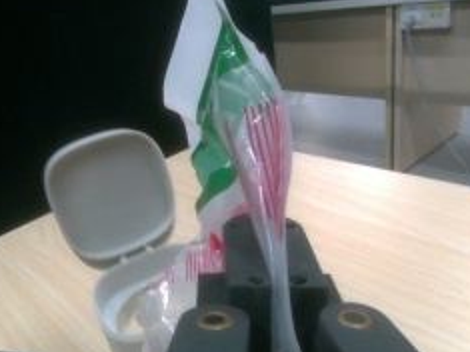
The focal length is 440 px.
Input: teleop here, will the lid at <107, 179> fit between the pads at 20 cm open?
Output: Yes.
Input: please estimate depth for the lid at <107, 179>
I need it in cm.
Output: About 26.4 cm.
